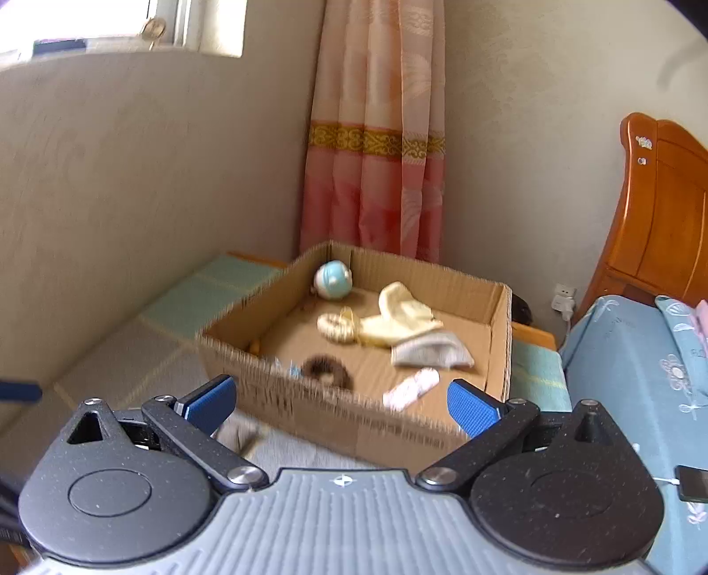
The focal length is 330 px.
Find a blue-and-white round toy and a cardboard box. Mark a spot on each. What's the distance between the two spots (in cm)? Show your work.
Blue-and-white round toy: pixel (332, 278), depth ≈ 40.9 cm
Cardboard box: pixel (348, 422), depth ≈ 23.2 cm
Gap across the image ≈ 12.0 cm
Depth gap = 40.9 - 23.2 = 17.7 cm
Distance = √(gap across the image² + depth gap²) = √(12.0² + 17.7²) = 21.4 cm
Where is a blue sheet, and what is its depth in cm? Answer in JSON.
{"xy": [620, 356], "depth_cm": 60.4}
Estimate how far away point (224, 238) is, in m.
0.577
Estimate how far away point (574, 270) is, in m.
0.993
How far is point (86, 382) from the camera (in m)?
0.289
